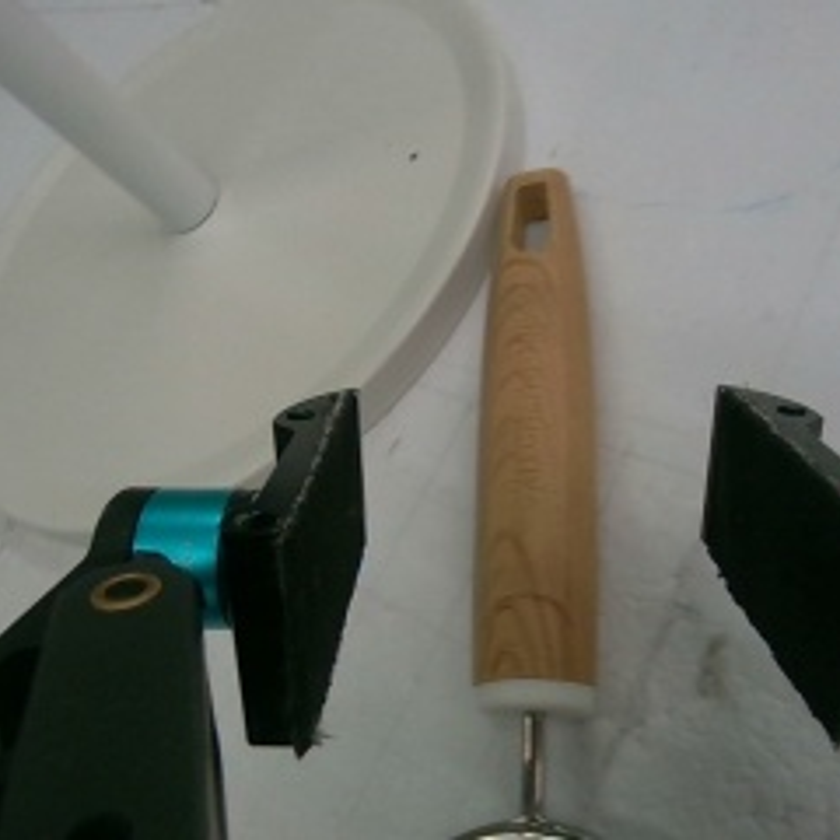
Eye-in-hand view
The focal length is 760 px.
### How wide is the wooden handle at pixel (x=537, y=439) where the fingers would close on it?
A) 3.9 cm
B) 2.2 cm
B

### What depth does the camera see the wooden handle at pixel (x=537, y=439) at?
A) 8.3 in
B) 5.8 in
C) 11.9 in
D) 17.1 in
B

